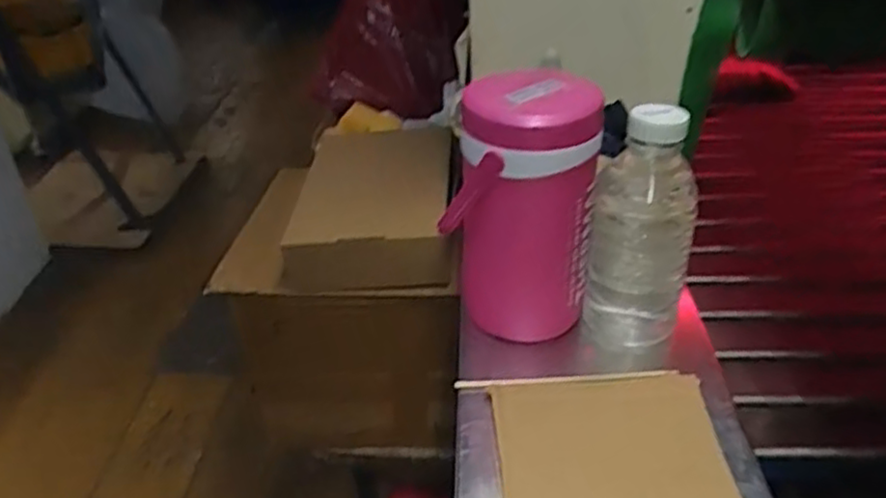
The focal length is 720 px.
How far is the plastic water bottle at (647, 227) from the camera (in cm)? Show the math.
Endpoints: (656, 104), (628, 353)
Real span: about 23.3 cm
Span in the image = sqrt((656 - 628)^2 + (353 - 104)^2) = 251 px
Distance from the camera = focal length * real span / span in the image = 720 * 23.3 / 251 = 66.8 cm
